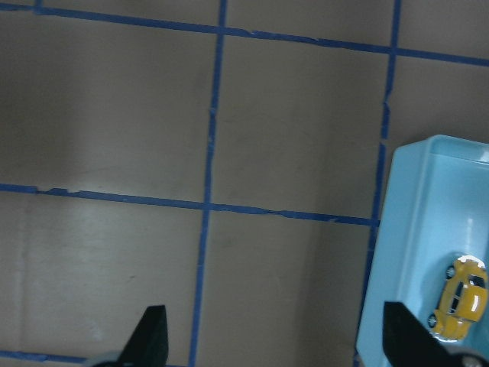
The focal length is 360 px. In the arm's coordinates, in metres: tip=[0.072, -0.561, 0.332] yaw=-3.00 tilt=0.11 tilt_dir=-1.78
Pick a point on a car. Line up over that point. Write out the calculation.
Car: pixel (462, 302)
Where the gripper would land: (247, 222)
Offset right in the picture ≈ 0.283 m
Offset up in the picture ≈ -0.111 m
Picture right, in the arm's axes = (cos(yaw), sin(yaw)) = (cos(-3.00), sin(-3.00)) = (-0.990, -0.141)
Picture up, in the arm's axes = (-sin(yaw), cos(yaw)) = (0.141, -0.990)
Move = offset right × picture right + offset up × picture up = 0.283 × (-0.990, -0.141) + (-0.111) × (0.141, -0.990) = (-0.296, 0.070) m
Goal = tip + move = (0.072, -0.561) + (-0.296, 0.070) = (-0.224, -0.491) m
Distance to move = √((-0.296)² + 0.070²) = 0.304 m
Lined up before the move (within 0.02 m)? 0.304 ≥ 0.02, so no
